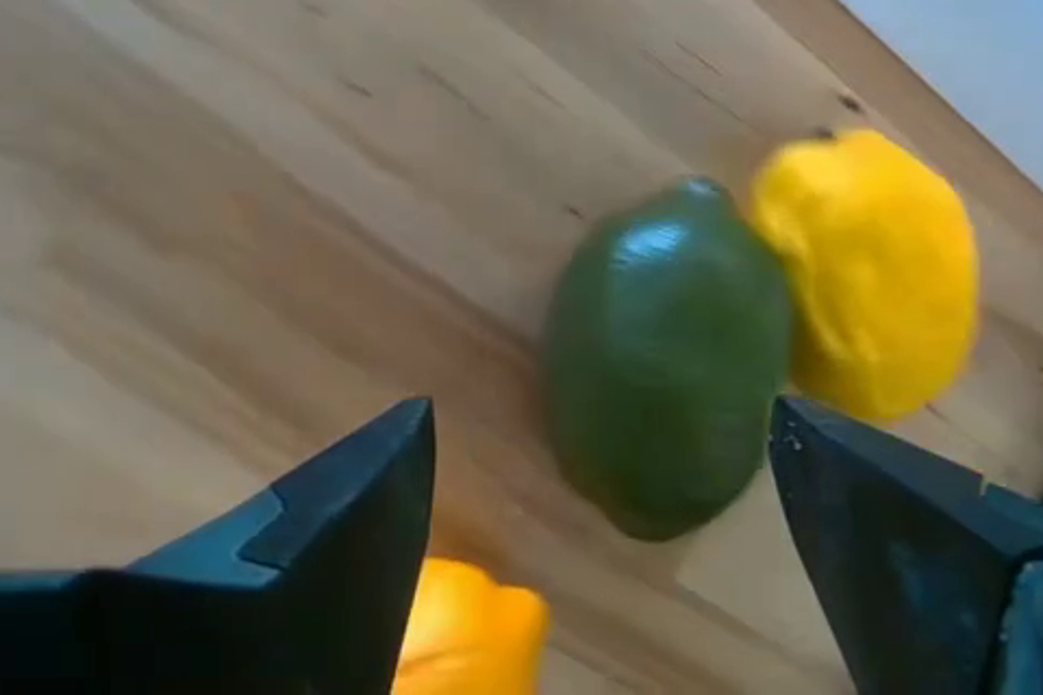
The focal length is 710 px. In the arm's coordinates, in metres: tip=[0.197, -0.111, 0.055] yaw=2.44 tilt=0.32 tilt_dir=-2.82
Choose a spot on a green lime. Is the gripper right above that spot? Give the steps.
Green lime: at (663, 392)
Spot straight below the gripper: (573, 383)
Gap right in the picture ≈ 0.016 m
Gap up in the picture ≈ 0.000 m
Picture right, in the arm's axes = (cos(yaw), sin(yaw)) = (cos(2.44), sin(2.44)) = (-0.764, 0.645)
Picture up, in the arm's axes = (-sin(yaw), cos(yaw)) = (-0.645, -0.764)
Move = gap right × picture right + gap up × picture up = 0.016 × (-0.764, 0.645) + 0.000 × (-0.645, -0.764) = (-0.012, 0.010) m
New position = tip + move = (0.197, -0.111) + (-0.012, 0.010) = (0.185, -0.101) m
Distance to move = √((-0.012)² + 0.010²) = 0.016 m
Lined up (within 0.02 m)? 0.016 < 0.02, so yes
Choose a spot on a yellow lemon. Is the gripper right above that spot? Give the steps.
Yellow lemon: at (881, 270)
Spot straight below the gripper: (573, 383)
Gap right in the picture ≈ 0.062 m
Gap up in the picture ≈ 0.023 m
Picture right, in the arm's axes = (cos(yaw), sin(yaw)) = (cos(2.44), sin(2.44)) = (-0.764, 0.645)
Picture up, in the arm's axes = (-sin(yaw), cos(yaw)) = (-0.645, -0.764)
Move = gap right × picture right + gap up × picture up = 0.062 × (-0.764, 0.645) + 0.023 × (-0.645, -0.764) = (-0.062, 0.022) m
New position = tip + move = (0.197, -0.111) + (-0.062, 0.022) = (0.135, -0.089) m
Distance to move = √((-0.062)² + 0.022²) = 0.066 m
Lined up (within 0.02 m)? 0.066 ≥ 0.02, so no
